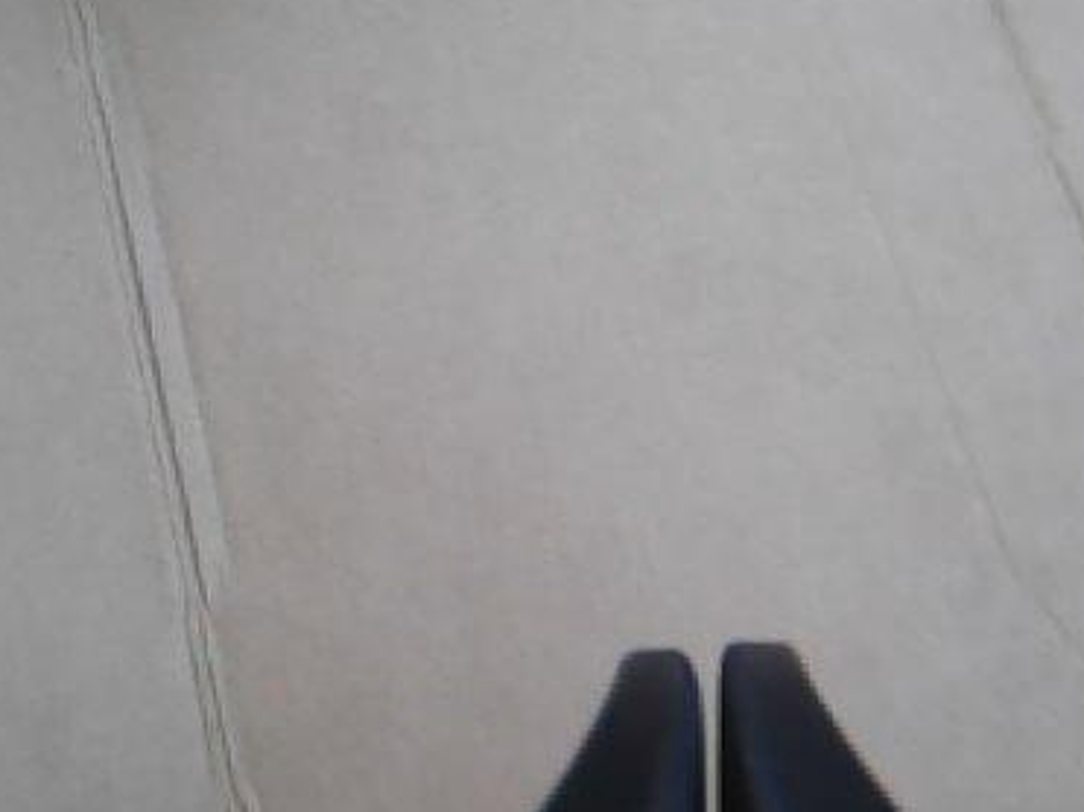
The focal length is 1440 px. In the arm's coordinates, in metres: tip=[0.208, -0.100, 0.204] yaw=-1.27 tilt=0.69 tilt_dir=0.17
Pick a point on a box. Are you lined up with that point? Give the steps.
Box: at (653, 185)
Going straight down, the gripper lands at: (632, 807)
Offset right in the image ~ 0.007 m
Offset up in the image ~ 0.119 m
Image right, in the arm's axes = (cos(yaw), sin(yaw)) = (cos(-1.27), sin(-1.27)) = (0.296, -0.955)
Image up, in the arm's axes = (-sin(yaw), cos(yaw)) = (0.955, 0.296)
Move = offset right * image right + offset up * image up = 0.007 * (0.296, -0.955) + 0.119 * (0.955, 0.296) = (0.116, 0.029) m
New position = tip + move = (0.208, -0.100) + (0.116, 0.029) = (0.324, -0.071) m
Length of the move = sqrt(0.116**2 + 0.029**2) = 0.120 m
Lined up (within 0.02 m)? 0.120 >= 0.02, so no
